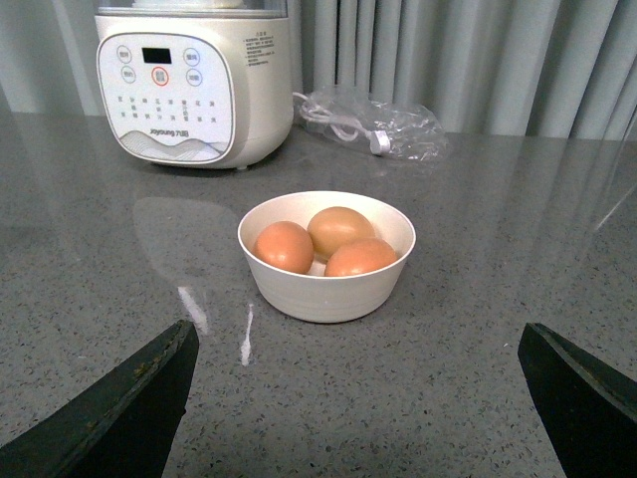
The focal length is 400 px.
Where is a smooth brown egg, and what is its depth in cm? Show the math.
Pixel: (363, 256)
Edges: (326, 265), (392, 249)
Span in the image = sqrt((392 - 326)**2 + (265 - 249)**2) = 68 px
True span ~ 4.4 cm
Depth = focal length * true span / span in the image = 400 * 4.4 / 68 = 25.9 cm
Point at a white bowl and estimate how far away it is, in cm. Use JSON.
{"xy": [313, 298], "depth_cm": 23.2}
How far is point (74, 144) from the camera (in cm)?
58.3
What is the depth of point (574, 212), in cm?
40.5
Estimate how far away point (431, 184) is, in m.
0.465
